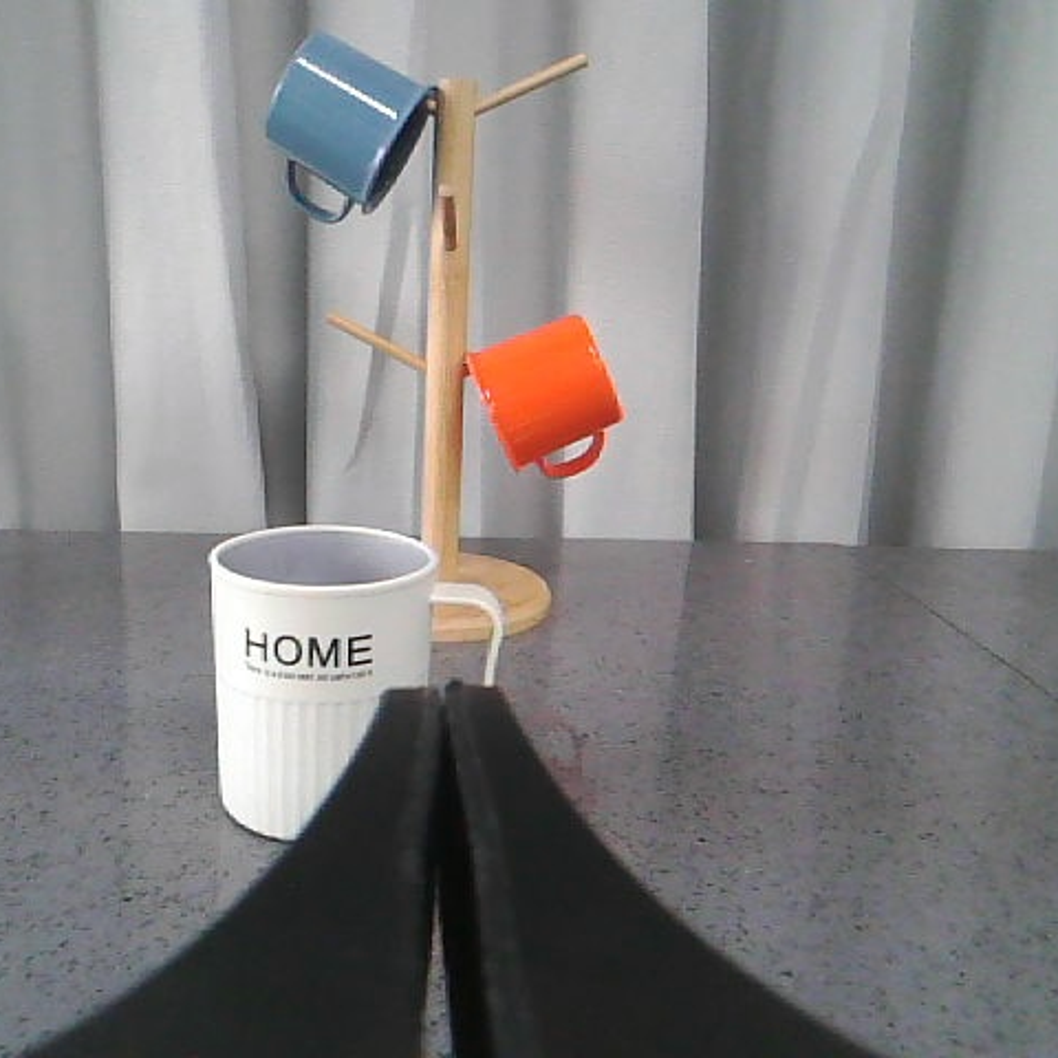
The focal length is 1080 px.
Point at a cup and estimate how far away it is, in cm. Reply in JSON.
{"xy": [344, 115], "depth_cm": 54.8}
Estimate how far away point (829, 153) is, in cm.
71.2
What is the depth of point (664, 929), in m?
0.070
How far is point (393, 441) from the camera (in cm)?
76.3
